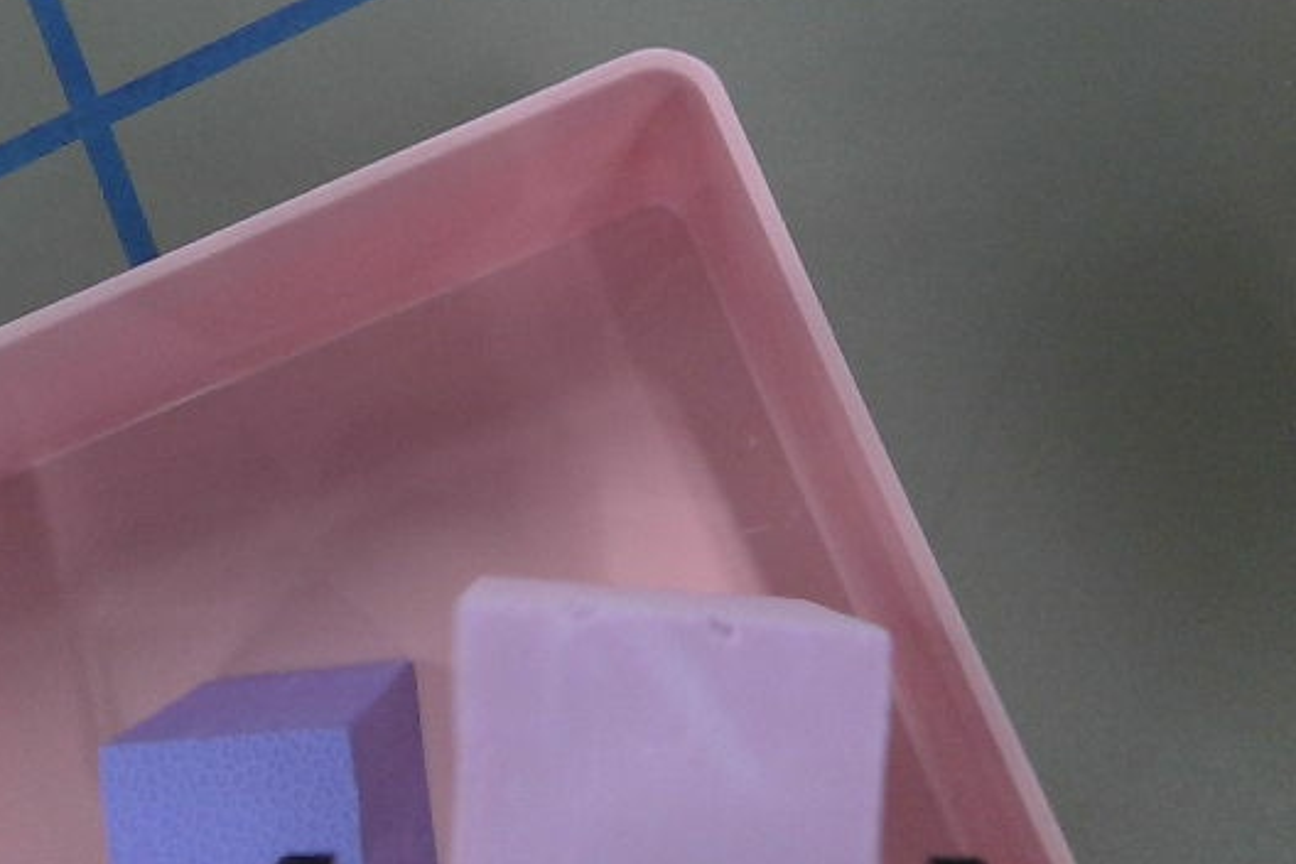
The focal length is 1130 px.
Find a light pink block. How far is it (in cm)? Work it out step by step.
Pixel: (641, 730)
Opposite edges: (457, 722), (887, 722)
Apparent size = 887 − 457 = 430 px
True size ≈ 7.4 cm
Depth = focal length × true size ÷ apparent size = 1130 × 7.4 ÷ 430 = 19.4 cm
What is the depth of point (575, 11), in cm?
33.7
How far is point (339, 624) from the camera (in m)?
0.32
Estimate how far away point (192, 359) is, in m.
0.30
